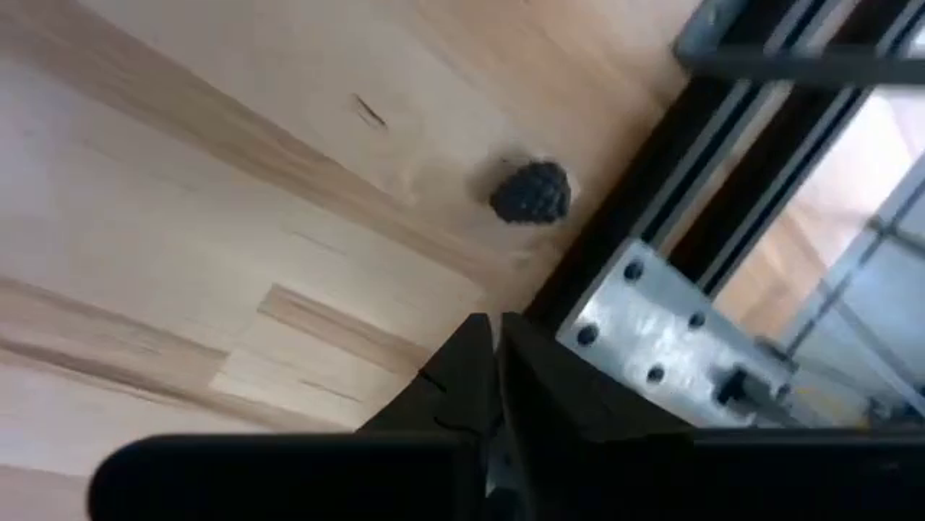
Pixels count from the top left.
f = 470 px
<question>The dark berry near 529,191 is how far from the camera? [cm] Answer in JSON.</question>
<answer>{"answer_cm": 16.4}</answer>
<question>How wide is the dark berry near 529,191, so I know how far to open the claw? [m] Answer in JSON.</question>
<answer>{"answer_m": 0.028}</answer>
